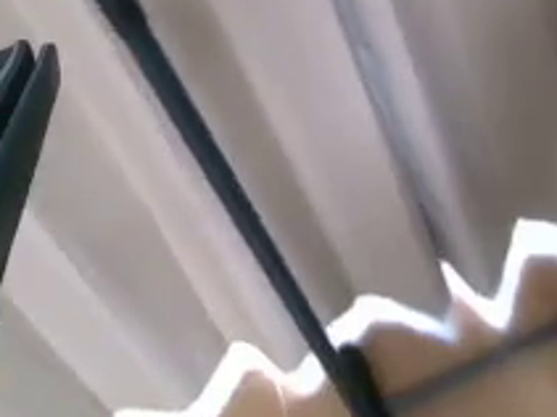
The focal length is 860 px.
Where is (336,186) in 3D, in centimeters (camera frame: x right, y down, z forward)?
(7.0, -2.9, 105.6)

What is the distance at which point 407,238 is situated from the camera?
110.6cm

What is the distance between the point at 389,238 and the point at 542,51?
0.304m

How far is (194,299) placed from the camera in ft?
3.800

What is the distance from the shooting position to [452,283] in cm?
121.0

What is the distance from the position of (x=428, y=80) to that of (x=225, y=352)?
21.78 inches

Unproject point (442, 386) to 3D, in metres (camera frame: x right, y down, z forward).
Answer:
(0.225, 0.241, 1.221)

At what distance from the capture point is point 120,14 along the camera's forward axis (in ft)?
1.963

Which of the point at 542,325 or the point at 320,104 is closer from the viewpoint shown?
the point at 320,104

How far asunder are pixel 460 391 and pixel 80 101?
2.149 feet

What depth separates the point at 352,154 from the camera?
1.000m

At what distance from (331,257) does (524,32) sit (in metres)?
0.404

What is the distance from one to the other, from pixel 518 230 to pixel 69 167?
2.083ft

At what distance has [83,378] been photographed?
127.1 cm

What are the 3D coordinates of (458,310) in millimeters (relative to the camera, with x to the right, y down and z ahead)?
(253, 140, 1239)

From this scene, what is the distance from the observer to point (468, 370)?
1.218m

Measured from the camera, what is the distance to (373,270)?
3.912ft

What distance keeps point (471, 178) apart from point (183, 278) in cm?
38.3

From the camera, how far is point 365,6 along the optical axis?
828 mm
